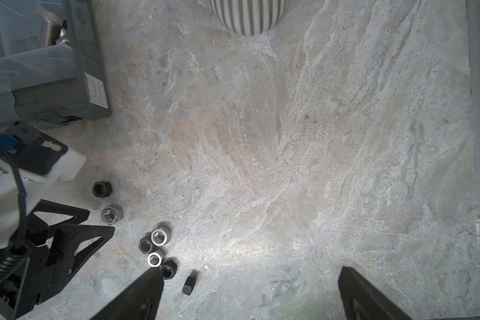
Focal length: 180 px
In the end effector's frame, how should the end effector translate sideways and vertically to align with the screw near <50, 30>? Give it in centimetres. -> left: 24.7 cm; up: 13.7 cm
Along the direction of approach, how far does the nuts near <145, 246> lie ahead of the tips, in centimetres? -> 13.3 cm
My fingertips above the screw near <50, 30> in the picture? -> nope
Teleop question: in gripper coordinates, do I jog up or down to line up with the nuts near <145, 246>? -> down
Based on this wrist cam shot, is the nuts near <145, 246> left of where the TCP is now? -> yep
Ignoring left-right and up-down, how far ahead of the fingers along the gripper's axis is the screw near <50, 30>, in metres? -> 0.224 m
